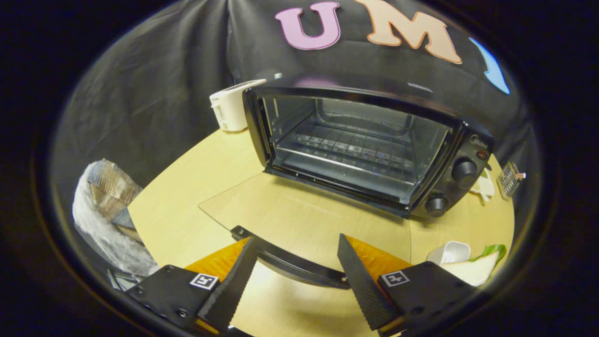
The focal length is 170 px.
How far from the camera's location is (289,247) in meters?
0.221

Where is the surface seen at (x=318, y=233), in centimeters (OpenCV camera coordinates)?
(2.9, 11.3, 23.4)

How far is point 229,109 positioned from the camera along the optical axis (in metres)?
0.454

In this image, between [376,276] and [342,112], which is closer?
[376,276]

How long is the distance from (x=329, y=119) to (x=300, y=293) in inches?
17.32

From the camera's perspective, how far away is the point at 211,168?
38.6cm

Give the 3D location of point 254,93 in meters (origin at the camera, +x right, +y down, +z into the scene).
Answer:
(-0.065, -0.126, 0.213)

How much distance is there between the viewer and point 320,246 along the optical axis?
0.217 m

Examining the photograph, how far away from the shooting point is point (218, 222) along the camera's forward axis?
0.268m

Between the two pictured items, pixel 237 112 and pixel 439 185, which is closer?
pixel 439 185

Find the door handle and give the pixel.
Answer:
(289,262)

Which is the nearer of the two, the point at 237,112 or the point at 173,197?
the point at 173,197

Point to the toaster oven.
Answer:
(357,143)

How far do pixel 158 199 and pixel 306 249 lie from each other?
1.402 ft

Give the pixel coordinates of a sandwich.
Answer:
[473, 267]

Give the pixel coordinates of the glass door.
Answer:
[301,214]

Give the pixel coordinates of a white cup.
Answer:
(451, 250)

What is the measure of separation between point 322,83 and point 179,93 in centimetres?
70.5

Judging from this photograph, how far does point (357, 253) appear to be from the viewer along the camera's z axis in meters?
0.103

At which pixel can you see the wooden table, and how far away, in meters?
(185, 189), 0.345 meters

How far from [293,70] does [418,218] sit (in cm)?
77.8

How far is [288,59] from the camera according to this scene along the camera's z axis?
0.601 m

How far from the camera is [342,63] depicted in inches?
20.46
